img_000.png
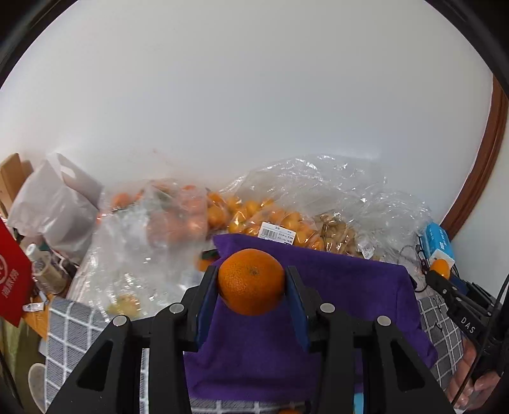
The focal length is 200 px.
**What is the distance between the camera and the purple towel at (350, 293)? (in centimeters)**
27.0 cm

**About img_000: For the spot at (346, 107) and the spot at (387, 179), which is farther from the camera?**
the spot at (387, 179)

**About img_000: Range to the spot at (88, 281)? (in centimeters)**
18.1 cm

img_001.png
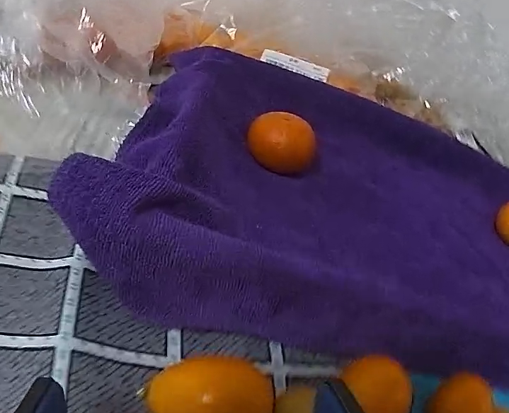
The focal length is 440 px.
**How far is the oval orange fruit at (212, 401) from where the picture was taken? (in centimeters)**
12.4 cm

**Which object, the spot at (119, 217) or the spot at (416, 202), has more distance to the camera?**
the spot at (416, 202)

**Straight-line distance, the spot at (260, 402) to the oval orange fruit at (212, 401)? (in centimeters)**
1.6 cm

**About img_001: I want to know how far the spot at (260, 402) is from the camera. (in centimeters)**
13.0 cm

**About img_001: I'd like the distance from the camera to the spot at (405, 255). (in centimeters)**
24.8 cm

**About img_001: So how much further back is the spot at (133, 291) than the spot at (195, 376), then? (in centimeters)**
2.5 cm

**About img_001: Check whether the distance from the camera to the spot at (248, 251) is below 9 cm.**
no

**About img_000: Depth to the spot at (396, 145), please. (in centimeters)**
30.8 cm

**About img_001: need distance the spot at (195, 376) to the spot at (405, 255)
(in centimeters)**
16.3 cm

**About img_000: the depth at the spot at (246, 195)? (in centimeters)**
31.8 cm

